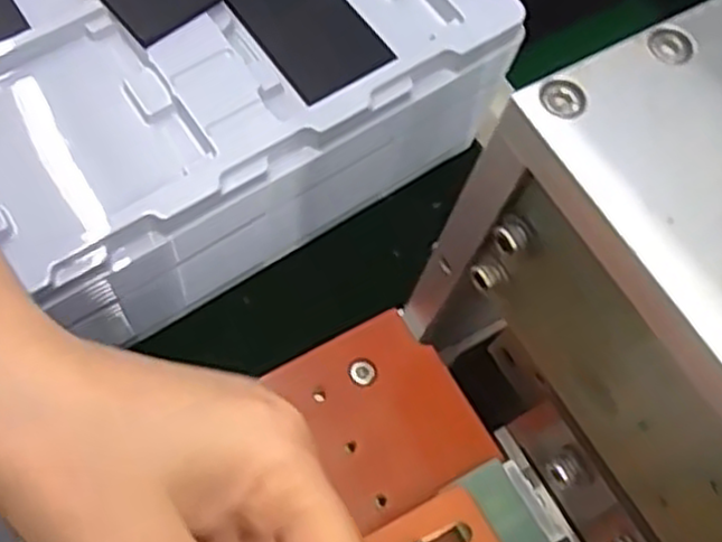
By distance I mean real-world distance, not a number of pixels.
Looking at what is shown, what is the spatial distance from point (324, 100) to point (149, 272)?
10.3 cm

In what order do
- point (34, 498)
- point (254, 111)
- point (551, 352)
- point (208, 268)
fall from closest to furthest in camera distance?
point (34, 498), point (551, 352), point (254, 111), point (208, 268)

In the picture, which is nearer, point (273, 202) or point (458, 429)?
point (458, 429)

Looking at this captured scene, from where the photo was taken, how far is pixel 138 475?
0.596 feet

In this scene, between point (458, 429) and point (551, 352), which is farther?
point (458, 429)

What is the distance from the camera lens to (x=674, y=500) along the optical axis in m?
0.203

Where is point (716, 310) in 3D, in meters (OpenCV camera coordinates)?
(0.066, 0.007, 0.161)

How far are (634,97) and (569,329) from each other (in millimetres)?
59

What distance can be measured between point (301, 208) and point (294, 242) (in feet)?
0.120

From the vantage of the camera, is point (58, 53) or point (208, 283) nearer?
point (58, 53)

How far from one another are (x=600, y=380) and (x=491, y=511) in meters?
0.080

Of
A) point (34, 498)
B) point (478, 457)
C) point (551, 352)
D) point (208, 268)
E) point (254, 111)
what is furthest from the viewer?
point (208, 268)

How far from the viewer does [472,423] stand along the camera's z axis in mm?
278

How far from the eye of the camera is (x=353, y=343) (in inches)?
11.38

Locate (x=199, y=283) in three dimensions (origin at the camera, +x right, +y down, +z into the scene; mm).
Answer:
(-76, 6, 374)

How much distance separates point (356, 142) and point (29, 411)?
0.685ft

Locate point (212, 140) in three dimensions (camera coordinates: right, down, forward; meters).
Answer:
(-0.061, -0.054, 0.323)

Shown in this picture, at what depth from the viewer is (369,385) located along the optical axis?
0.937 ft

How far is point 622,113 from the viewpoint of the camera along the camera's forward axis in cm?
17.6

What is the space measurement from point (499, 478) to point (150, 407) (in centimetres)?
12.6

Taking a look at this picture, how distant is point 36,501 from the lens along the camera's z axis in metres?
0.176

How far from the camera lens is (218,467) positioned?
19.1cm

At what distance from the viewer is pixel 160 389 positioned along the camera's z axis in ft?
0.655
